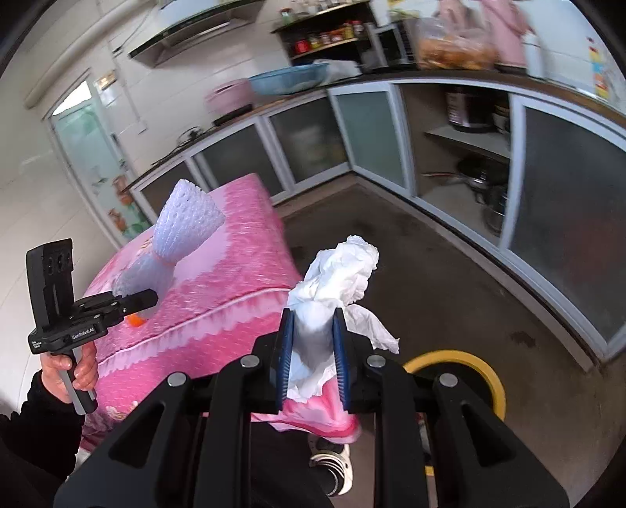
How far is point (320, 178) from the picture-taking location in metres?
1.571

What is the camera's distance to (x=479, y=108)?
68.5 centimetres

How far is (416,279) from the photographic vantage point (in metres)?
0.914

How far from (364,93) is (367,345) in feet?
3.864

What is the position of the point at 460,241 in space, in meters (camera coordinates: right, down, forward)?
(0.638, -0.053, 0.898)

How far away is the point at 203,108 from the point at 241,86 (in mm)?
436

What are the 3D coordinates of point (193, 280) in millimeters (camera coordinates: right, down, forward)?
(-239, 54, 438)

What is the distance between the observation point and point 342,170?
1.577m

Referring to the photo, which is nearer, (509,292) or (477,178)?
(509,292)

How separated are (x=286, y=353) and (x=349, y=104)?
4.405 feet

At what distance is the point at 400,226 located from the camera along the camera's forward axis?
3.894 ft

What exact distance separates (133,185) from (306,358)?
1545 millimetres

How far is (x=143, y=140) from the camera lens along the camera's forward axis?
1406 mm

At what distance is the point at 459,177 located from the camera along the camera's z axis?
0.999m

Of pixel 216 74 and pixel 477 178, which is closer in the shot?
pixel 477 178

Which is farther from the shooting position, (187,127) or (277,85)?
(187,127)

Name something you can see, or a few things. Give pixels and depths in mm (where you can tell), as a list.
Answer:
- yellow-rimmed bin (481, 371): 360 mm
- shoe (333, 461)
- crumpled white tissue (333, 289): 127 mm

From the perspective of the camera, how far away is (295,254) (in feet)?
4.230
